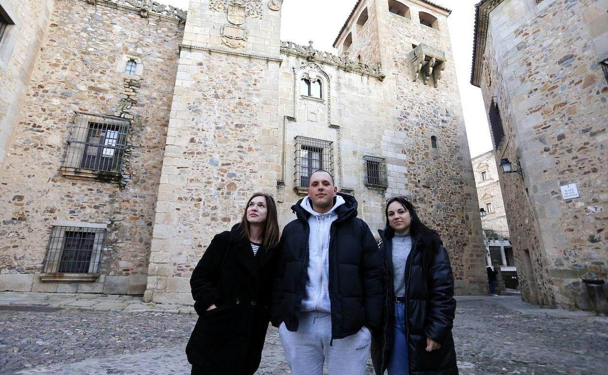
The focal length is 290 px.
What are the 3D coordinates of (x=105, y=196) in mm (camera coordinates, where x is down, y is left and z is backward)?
(227, 5284, -7598)

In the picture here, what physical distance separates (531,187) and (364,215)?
15.0ft

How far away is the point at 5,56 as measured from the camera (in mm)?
6902

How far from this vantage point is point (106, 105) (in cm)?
826

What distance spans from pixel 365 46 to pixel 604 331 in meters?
13.1

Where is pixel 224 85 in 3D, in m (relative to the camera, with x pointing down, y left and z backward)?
(-2.88, 2.24, -8.09)

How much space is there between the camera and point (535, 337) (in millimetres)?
4074

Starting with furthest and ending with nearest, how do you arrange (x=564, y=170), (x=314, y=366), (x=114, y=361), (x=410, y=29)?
1. (x=410, y=29)
2. (x=564, y=170)
3. (x=114, y=361)
4. (x=314, y=366)

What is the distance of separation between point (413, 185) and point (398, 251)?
9.45 metres

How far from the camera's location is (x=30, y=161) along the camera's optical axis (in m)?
7.20

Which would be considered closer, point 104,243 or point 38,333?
point 38,333

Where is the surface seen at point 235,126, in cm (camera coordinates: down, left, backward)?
(-166, 187, -781)

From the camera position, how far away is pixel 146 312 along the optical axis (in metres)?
5.32

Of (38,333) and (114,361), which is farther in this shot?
(38,333)

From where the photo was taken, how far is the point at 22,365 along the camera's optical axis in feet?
8.57

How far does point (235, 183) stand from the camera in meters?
7.37

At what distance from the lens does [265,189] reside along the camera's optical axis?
7.54 m

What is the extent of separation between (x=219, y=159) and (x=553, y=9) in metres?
9.32

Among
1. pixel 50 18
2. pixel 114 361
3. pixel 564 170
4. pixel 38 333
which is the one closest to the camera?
pixel 114 361

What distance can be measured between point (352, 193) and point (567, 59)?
252 inches

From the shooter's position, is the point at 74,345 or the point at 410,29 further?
the point at 410,29

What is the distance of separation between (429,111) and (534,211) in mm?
6539

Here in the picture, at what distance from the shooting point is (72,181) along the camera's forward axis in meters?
7.43
